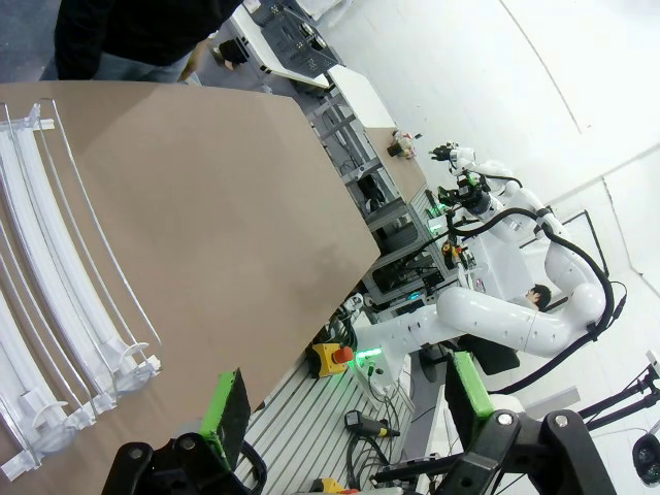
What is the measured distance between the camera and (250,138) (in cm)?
82.3

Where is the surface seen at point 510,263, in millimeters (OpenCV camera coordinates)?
(1323, -28, 2634)

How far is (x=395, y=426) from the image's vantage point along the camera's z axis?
1.110m

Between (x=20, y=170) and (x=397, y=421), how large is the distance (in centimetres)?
117.6

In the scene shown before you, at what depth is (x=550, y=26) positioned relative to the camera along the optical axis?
10.616 ft

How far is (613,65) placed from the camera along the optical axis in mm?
3065

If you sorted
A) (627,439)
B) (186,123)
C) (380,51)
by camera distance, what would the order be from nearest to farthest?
(186,123)
(627,439)
(380,51)

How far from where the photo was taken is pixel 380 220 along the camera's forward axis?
3.049 meters

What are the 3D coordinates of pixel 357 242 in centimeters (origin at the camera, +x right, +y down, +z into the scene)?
(5.9, -7.2, 109.8)

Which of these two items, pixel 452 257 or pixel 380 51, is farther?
pixel 380 51

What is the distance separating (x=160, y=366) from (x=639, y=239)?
5.307 metres

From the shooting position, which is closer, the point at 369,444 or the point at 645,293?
the point at 369,444

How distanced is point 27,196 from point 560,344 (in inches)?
42.00

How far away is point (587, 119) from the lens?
3526 mm

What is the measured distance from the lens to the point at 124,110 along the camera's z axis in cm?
51.9

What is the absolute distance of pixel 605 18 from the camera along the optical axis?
2816 mm

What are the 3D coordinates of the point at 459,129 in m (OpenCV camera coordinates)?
(1.520, -1.714, 4.262)

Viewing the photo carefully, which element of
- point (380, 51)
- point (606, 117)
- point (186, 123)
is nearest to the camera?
point (186, 123)

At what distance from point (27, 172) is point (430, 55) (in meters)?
4.672

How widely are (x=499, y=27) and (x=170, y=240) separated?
4.651m

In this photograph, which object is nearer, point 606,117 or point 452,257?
point 452,257

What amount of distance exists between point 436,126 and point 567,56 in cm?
194.3

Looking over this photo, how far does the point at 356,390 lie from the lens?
102.7 cm
